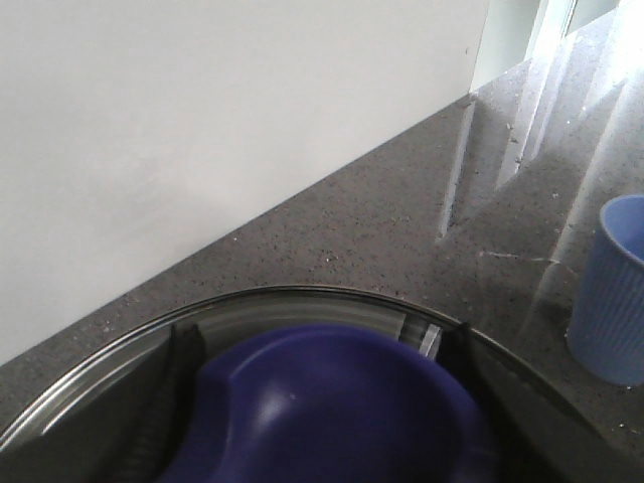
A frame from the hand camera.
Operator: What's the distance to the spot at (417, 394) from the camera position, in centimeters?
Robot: 9 centimeters
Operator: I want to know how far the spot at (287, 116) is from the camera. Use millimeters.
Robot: 436 millimeters
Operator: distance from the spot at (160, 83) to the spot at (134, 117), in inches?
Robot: 1 inch
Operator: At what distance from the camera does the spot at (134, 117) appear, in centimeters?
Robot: 32 centimeters
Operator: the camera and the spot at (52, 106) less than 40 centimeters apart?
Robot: Yep
